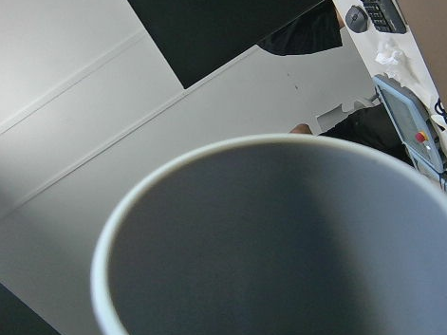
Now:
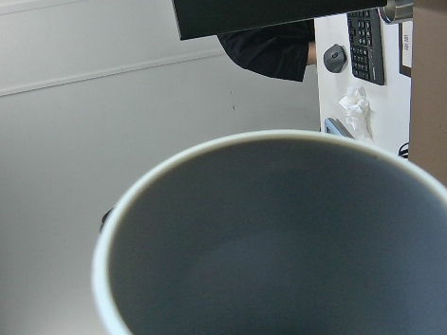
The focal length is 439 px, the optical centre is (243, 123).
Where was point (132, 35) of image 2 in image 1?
hidden
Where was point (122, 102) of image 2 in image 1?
[195, 121]
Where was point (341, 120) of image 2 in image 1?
[387, 74]
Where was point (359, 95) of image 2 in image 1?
[390, 47]
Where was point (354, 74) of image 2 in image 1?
[378, 29]
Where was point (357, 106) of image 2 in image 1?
[392, 59]
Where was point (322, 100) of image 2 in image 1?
[364, 59]
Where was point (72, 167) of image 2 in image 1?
hidden
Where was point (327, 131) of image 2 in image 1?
[379, 88]
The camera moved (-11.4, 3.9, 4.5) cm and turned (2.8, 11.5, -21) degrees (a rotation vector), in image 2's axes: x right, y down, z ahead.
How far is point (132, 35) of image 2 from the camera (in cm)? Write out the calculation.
In image 1: hidden, so can't triangulate
Depth ≈ 246.6 cm
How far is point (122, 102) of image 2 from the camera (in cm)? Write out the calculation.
In image 1: (195, 121)
Lens distortion: small
Corrected for the turn = (195, 121) rotated by (-2.8, -11.5, 21) degrees = (105, 108)
Parallax in x = 105 - 122 = -17 px
Pixels from centre = 105 - 243 = -138 px
Depth = (focal length · move right - pixels from centre · move ahead) / parallax = (439 · (-11.4) - (-138) · 4.5) / (-17) = (-5004.6 - (-621)) / (-17) = -4383.6 / (-17) = 257.9 cm
